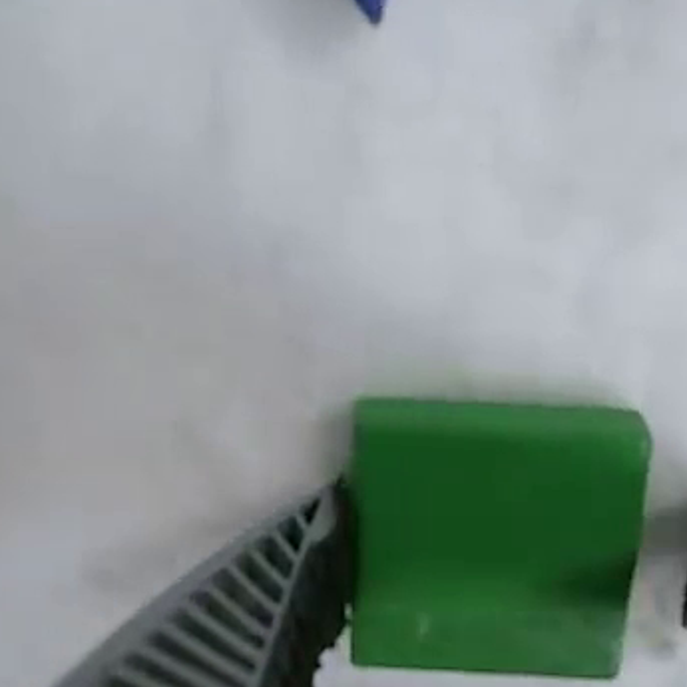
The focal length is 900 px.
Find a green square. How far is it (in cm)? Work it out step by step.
Pixel: (500, 514)
Edges: (356, 529), (638, 544)
Size in pixels = √((638 - 356)² + (544 - 529)²) = 282 px
Physical size ≈ 3.3 cm
Distance from the camera = focal length × physical size / size in pixels = 900 × 3.3 / 282 = 10.5 cm
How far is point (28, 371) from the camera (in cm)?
10.8
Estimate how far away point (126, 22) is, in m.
0.094
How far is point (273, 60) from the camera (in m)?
0.095
